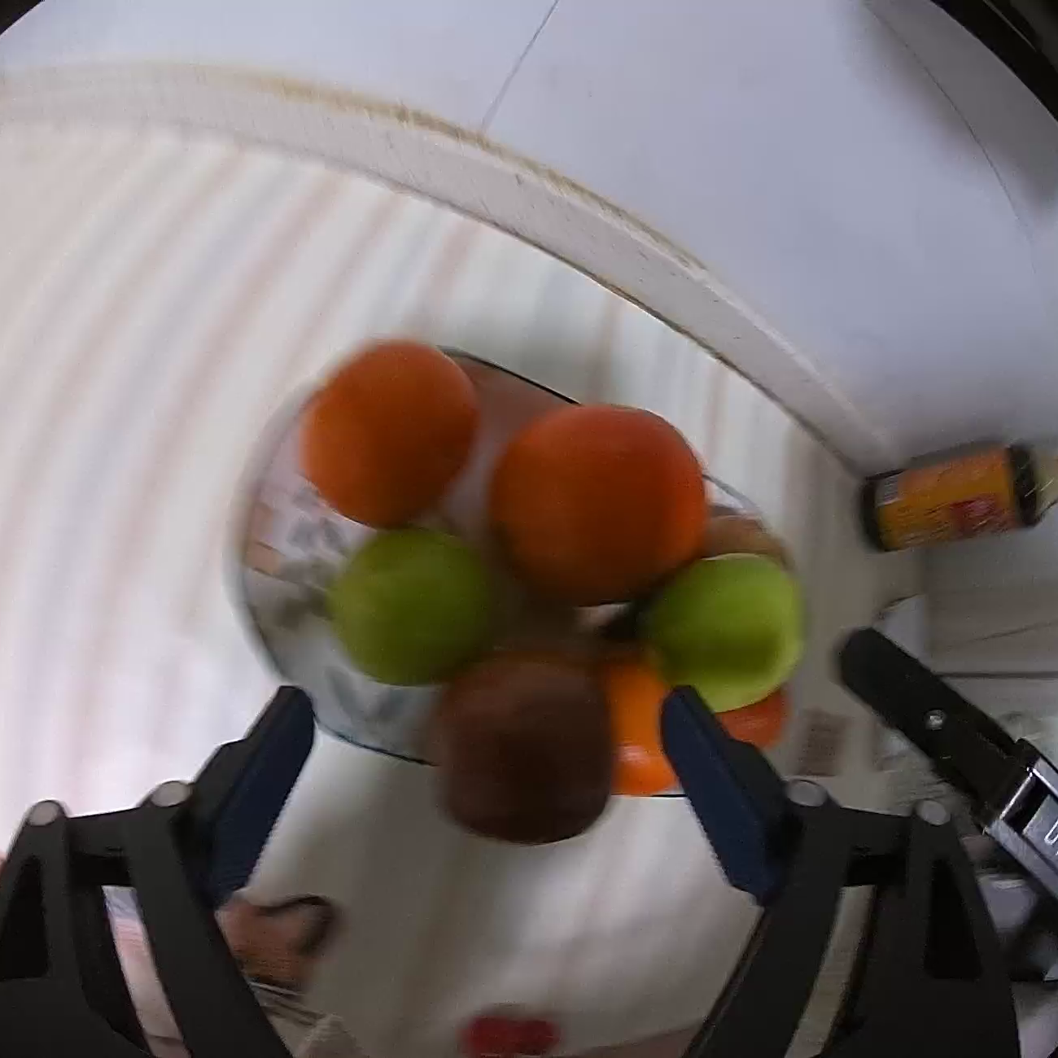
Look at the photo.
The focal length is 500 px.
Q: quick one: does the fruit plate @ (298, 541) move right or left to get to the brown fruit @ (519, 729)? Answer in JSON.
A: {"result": "right"}
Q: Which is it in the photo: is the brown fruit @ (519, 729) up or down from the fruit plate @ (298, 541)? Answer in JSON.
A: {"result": "down"}
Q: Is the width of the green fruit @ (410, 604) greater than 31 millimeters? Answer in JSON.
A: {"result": true}
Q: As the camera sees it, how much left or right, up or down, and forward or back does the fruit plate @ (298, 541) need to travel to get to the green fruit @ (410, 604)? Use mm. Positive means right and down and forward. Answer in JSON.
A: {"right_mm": 50, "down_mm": 21, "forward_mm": -31}
